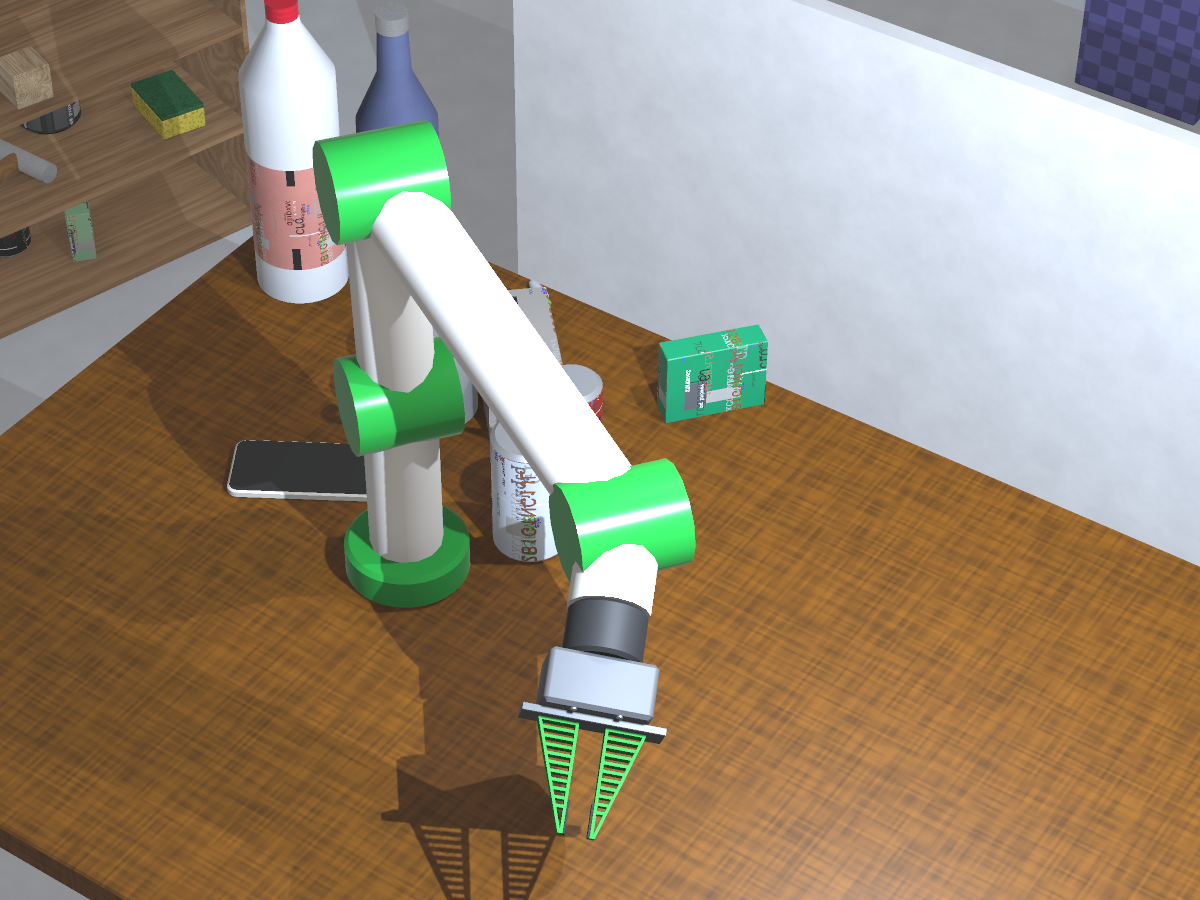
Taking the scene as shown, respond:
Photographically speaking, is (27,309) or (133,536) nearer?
(133,536)

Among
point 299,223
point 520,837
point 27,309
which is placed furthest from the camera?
point 27,309

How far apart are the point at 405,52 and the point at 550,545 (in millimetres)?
474

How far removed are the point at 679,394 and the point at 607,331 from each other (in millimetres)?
147

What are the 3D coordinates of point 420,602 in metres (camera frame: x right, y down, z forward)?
(-0.151, 0.128, 2.441)

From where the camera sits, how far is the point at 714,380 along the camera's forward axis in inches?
102.68

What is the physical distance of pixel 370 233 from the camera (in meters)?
2.217

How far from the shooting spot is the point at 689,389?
2.606 meters

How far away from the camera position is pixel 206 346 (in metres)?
2.705

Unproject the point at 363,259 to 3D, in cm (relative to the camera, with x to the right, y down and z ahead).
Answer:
(-18.3, -14.8, 224.5)

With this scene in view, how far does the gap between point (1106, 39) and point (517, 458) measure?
6.504 feet

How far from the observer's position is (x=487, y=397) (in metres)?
2.180

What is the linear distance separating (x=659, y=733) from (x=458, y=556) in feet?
1.318

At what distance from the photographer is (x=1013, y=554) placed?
2.499 m

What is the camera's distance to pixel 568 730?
2.093 m

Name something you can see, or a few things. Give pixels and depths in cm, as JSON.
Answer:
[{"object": "box", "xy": [712, 373], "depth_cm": 260.2}]

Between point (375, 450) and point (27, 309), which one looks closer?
point (375, 450)

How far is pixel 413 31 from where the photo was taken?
4303mm
